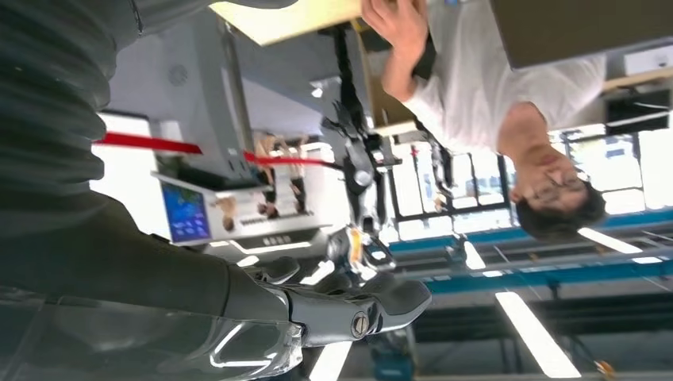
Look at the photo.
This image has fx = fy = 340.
> Calculate the distance from the surface at (267, 36) to the surface at (519, 122).
~0.671 m.
> Calculate the distance from the surface at (131, 198) to the surface at (521, 50).
~3.673 m.
> Calculate the distance from the surface at (572, 67) to the surface at (170, 51).
~1.434 m.
> Which one's further back, the surface at (170, 51) or the surface at (572, 67)?
The surface at (170, 51).
> In this picture, how far from the camera is the surface at (131, 198)?
~3.294 m.
> From where the camera stands, is the surface at (267, 36) or the surface at (521, 50) closer?
The surface at (521, 50).
